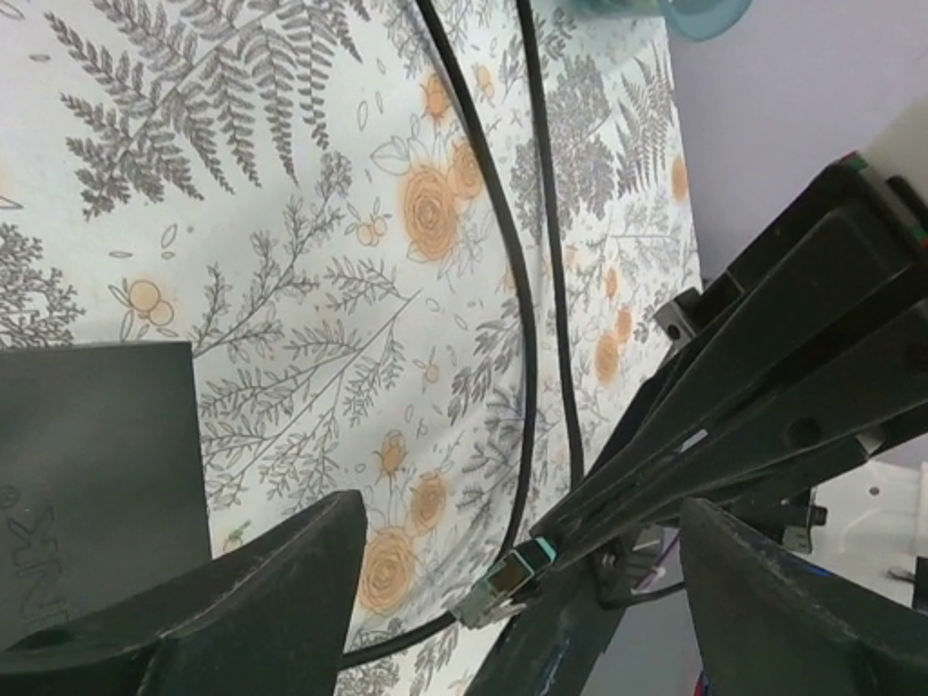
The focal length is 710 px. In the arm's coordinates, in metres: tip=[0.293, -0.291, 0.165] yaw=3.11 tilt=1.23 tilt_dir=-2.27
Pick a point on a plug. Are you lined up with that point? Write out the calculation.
Plug: at (501, 586)
Where the gripper would land if it went straight down: (168, 477)
Error right in the picture ~ 0.021 m
Error up in the picture ~ -0.022 m
Picture right, in the arm's axes = (cos(yaw), sin(yaw)) = (cos(3.11), sin(3.11)) = (-1.000, 0.032)
Picture up, in the arm's axes = (-sin(yaw), cos(yaw)) = (-0.032, -1.000)
Move = error right * picture right + error up * picture up = 0.021 * (-1.000, 0.032) + (-0.022) * (-0.032, -1.000) = (-0.020, 0.023) m
Target = tip + move = (0.293, -0.291) + (-0.020, 0.023) = (0.273, -0.268) m
Length of the move = sqrt((-0.020)**2 + 0.023**2) = 0.030 m
Lined up (within 0.02 m)? 0.030 >= 0.02, so no
